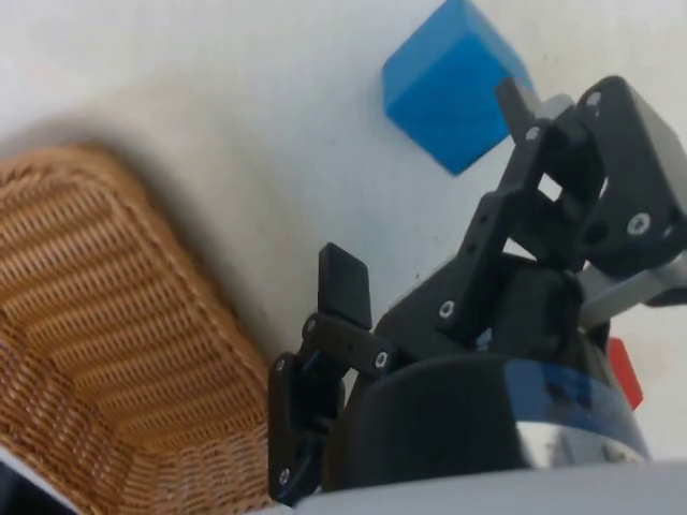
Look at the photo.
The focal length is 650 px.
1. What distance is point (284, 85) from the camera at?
13.0 in
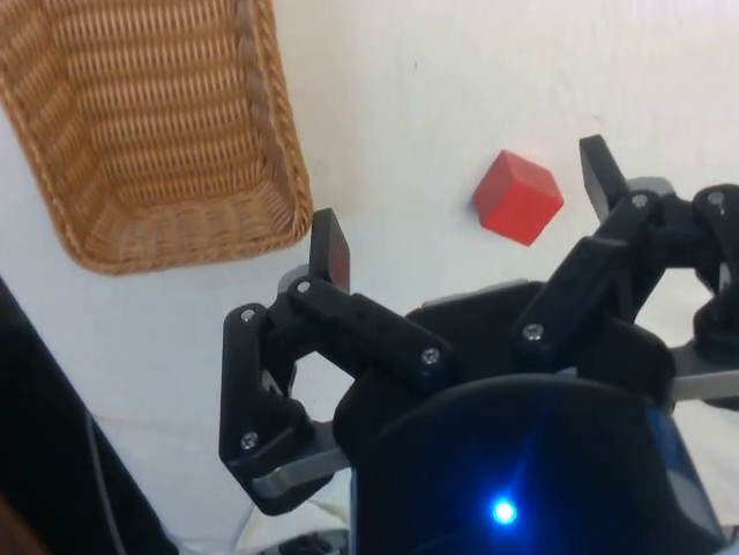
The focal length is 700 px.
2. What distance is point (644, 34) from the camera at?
20.7 in
